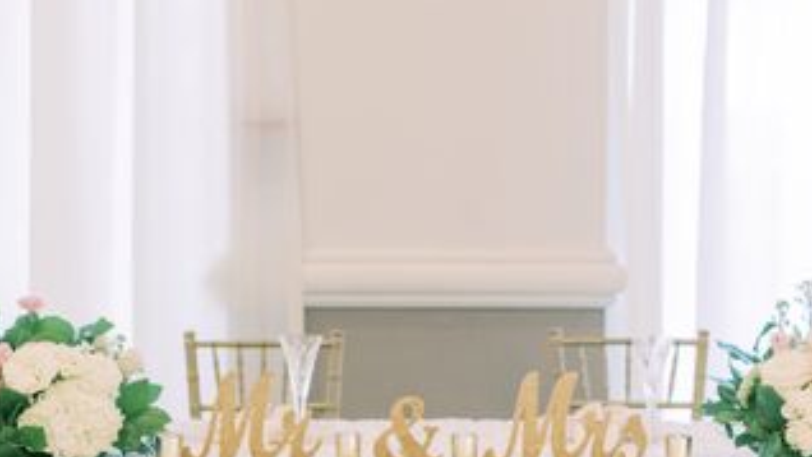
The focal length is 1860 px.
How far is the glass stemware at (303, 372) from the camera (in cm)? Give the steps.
Opposite edges: (294, 336), (299, 420)
Real size ≈ 14.3 cm
Size in the image = √((299 - 294)² + (420 - 336)²) = 84 px
Depth = focal length · real size / size in the image = 1860 · 14.3 / 84 = 316.6 cm
